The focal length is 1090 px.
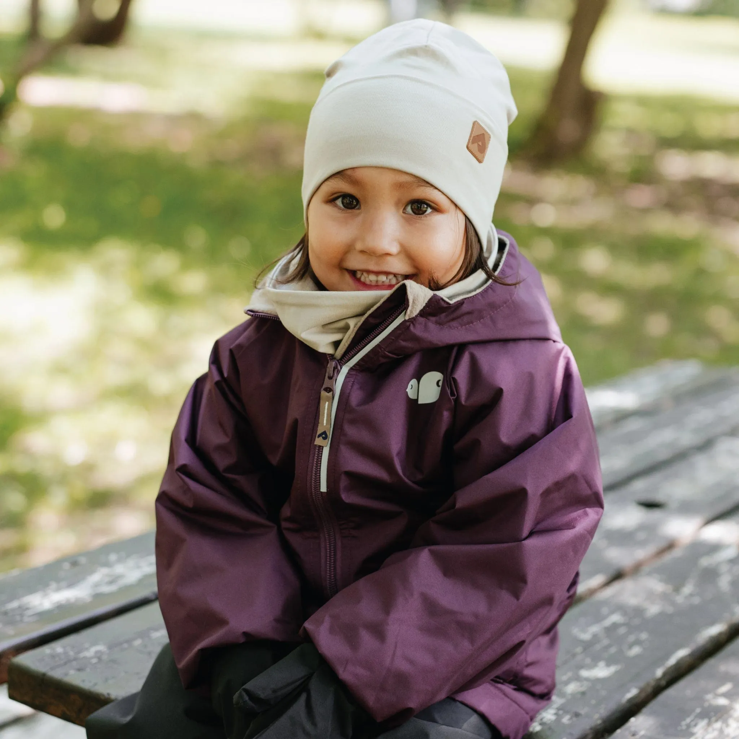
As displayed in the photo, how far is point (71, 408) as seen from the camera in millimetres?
4395

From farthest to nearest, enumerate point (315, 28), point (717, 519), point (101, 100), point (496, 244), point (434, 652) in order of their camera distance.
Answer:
point (315, 28) → point (101, 100) → point (717, 519) → point (496, 244) → point (434, 652)

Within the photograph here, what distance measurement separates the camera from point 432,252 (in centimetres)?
183

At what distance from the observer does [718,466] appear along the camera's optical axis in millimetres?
3195

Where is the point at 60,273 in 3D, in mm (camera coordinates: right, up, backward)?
(-1640, 510, -5789)

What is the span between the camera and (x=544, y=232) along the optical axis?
26.0 ft

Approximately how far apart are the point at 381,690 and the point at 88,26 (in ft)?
42.5

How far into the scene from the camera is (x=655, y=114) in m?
13.2

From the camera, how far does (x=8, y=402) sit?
14.4 ft

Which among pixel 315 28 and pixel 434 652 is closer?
pixel 434 652

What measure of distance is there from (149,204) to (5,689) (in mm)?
5175

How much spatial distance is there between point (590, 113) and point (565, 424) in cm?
885

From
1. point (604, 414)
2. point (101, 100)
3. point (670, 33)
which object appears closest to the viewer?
point (604, 414)

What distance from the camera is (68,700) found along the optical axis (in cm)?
198

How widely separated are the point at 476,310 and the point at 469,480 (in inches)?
11.0

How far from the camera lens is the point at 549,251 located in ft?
24.6

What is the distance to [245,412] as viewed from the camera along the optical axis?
1.94 metres

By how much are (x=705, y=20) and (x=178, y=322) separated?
29.8 metres

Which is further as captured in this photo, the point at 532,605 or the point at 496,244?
the point at 496,244

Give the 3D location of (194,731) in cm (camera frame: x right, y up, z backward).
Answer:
(-29, -60, -180)

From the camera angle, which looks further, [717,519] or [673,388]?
[673,388]

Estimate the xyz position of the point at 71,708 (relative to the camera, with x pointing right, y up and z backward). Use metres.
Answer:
(-0.54, -0.62, -2.00)

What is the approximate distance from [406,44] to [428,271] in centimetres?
39
